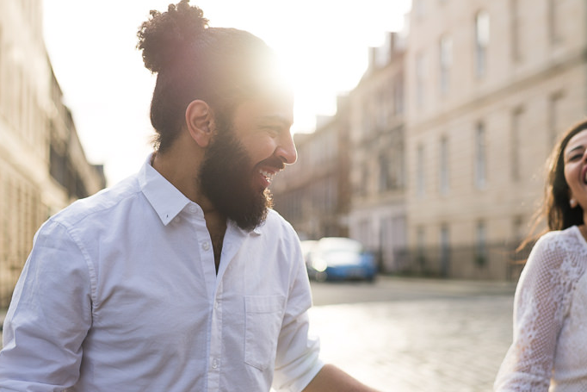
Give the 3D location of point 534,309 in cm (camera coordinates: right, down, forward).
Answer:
(86, 40, 262)

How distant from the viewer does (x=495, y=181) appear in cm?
2942

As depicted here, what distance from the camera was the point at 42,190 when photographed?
33107 mm

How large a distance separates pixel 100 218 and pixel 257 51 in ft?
2.14

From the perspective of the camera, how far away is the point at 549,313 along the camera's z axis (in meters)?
2.61

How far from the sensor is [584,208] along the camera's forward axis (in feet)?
9.36

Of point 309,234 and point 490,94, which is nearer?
point 490,94

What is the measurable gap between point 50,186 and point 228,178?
123 feet

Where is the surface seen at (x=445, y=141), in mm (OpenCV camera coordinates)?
(7092, -2531, 34758)

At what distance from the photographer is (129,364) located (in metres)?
1.97

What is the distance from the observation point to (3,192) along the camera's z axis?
852 inches

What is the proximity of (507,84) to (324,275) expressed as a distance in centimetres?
1050

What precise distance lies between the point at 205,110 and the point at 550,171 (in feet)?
5.61

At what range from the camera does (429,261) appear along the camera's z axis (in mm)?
34400

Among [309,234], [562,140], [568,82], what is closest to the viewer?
[562,140]

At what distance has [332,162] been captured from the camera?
63503 mm

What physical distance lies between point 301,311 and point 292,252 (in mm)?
196

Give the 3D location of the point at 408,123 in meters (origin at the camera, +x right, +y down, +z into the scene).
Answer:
(5.99, -3.76, 38.83)

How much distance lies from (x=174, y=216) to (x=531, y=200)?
25071 millimetres

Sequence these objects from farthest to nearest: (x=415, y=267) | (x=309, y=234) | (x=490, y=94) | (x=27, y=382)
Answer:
(x=309, y=234) > (x=415, y=267) > (x=490, y=94) > (x=27, y=382)

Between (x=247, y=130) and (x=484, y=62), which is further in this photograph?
(x=484, y=62)

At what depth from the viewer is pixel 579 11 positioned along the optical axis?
957 inches

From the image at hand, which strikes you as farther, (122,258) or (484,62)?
(484,62)
